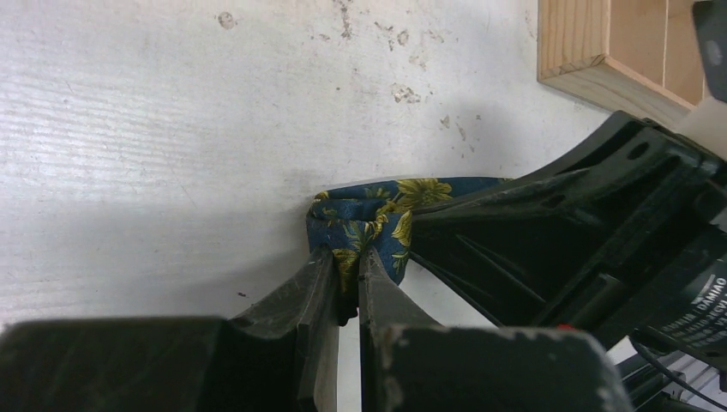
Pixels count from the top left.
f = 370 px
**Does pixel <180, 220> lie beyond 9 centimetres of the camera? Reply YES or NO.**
YES

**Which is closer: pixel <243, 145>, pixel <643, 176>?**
pixel <643, 176>

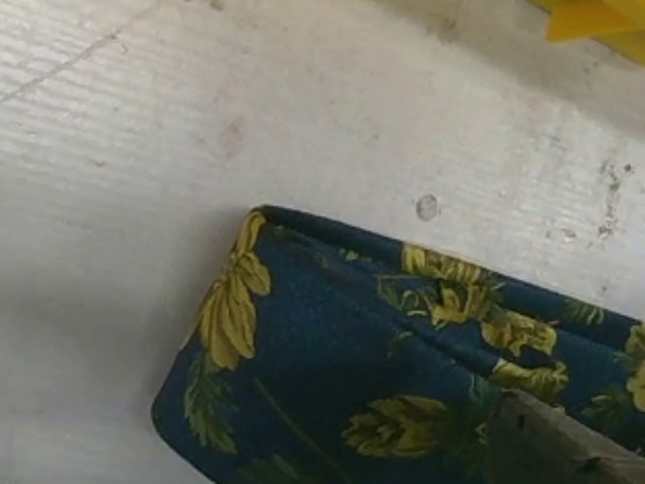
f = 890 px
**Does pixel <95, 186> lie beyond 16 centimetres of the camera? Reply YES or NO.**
YES

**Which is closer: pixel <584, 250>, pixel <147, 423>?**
pixel <147, 423>

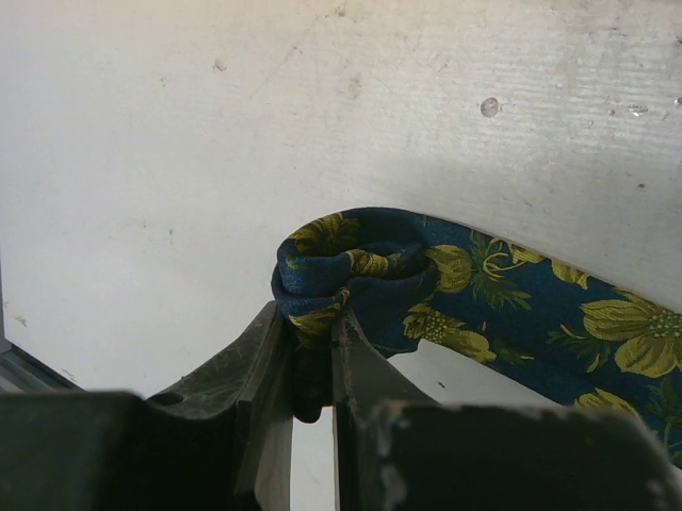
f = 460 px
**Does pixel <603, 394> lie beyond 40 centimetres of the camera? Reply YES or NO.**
NO

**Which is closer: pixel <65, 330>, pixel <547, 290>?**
pixel <547, 290>

